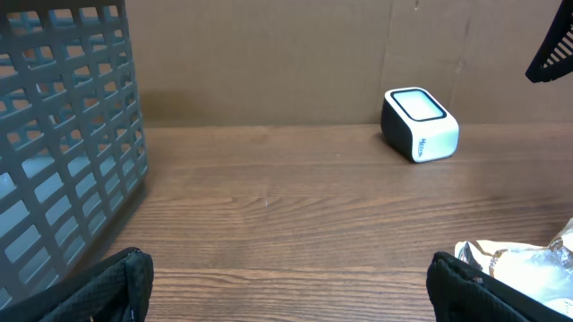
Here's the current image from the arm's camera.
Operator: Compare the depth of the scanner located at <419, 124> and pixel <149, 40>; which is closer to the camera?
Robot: Looks like the scanner located at <419, 124>.
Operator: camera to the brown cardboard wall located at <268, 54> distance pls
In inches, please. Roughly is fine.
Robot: Estimated at 22 inches.
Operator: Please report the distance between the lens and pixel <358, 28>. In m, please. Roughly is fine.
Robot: 0.54 metres, roughly.
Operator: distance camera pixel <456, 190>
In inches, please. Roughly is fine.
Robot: It's about 16 inches away.
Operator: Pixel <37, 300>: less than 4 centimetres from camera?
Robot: No
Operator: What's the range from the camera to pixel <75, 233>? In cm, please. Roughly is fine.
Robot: About 26 centimetres.
